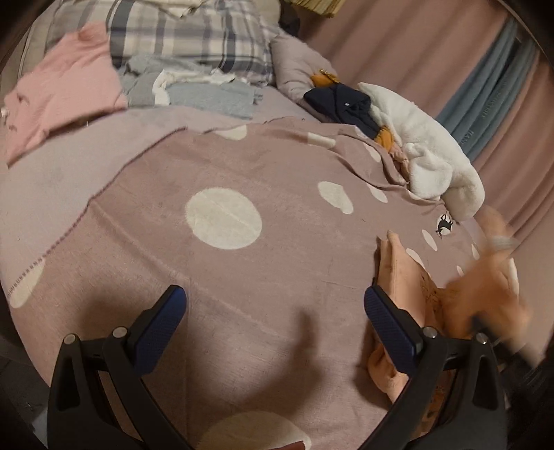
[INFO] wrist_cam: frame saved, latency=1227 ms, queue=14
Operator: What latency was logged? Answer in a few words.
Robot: 1227 ms
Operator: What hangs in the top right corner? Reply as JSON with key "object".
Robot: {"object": "curtains"}
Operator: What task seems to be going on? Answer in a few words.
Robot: Handling clothes on a bed
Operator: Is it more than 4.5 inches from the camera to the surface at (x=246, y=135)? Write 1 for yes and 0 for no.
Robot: 1
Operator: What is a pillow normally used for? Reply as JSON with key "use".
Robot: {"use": "resting the head on"}
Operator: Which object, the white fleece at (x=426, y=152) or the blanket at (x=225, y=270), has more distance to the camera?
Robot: The white fleece is the farther one.
